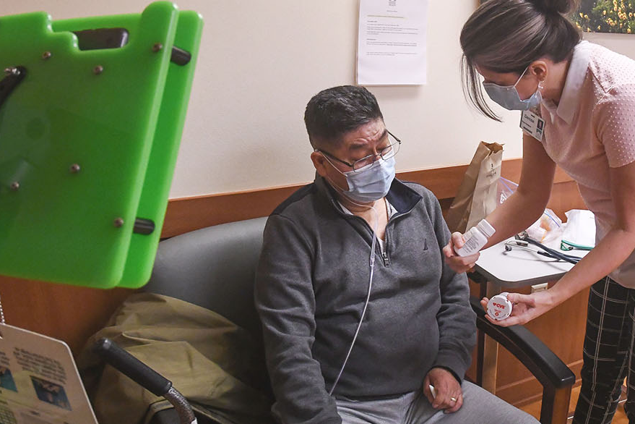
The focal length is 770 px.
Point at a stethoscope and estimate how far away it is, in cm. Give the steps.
Position in the image: (541, 250)
Opposite edges: (507, 241), (578, 258)
Span in pixels = sqrt((578 - 507)**2 + (258 - 241)**2) = 73 px
Physical span ~ 18.8 cm
Depth = focal length * physical span / span in pixels = 770 * 18.8 / 73 = 198.3 cm
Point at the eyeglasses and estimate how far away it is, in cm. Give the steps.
Position in the image: (370, 158)
Opposite edges: (316, 150), (401, 146)
Span in pixels = sqrt((401 - 316)**2 + (150 - 146)**2) = 85 px
Physical span ~ 17.4 cm
Depth = focal length * physical span / span in pixels = 770 * 17.4 / 85 = 157.6 cm
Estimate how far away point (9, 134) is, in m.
0.892
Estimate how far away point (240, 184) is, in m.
1.800
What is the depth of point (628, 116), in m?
1.354
